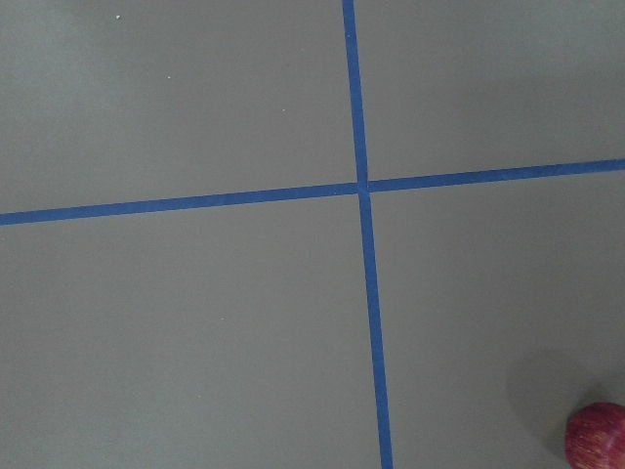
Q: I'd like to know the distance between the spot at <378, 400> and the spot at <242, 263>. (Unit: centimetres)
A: Approx. 16.2 centimetres
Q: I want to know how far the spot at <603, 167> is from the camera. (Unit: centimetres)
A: Approx. 38.5 centimetres
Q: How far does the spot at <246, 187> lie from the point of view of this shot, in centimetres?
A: Approx. 38.0 centimetres
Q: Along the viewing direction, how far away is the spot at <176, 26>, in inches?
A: Approx. 14.9 inches
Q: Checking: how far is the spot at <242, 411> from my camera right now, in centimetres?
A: Approx. 38.0 centimetres
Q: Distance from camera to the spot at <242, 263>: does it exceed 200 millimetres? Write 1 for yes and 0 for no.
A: 1
